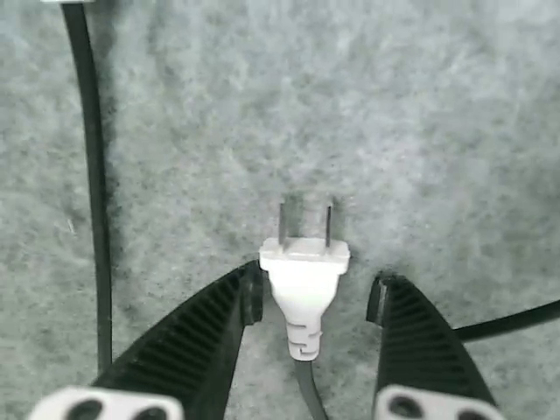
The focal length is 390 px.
[request] Tell me the distance from the camera to pixel [263, 348].
[A] 5.6 in
[B] 12.2 in
[reply] A
[request] If I'm looking through this camera, how far away is pixel [374, 265]?
[A] 4.8 in
[B] 9.9 in
[C] 20.4 in
[reply] A
[request] What's the camera's distance to pixel [442, 384]?
[A] 6.6 in
[B] 3.1 in
[reply] B
[request] Camera distance of pixel [519, 51]?
[A] 3.6 in
[B] 7.4 in
[reply] A
[request] How far back from the lens is pixel [63, 31]?
[A] 1.6 in
[B] 4.0 in
[C] 2.5 in
[D] 1.0 in
[reply] B
[request] Pixel [335, 379] or pixel [185, 162]: which one is farther away from the camera?
[A] pixel [185, 162]
[B] pixel [335, 379]
[reply] B
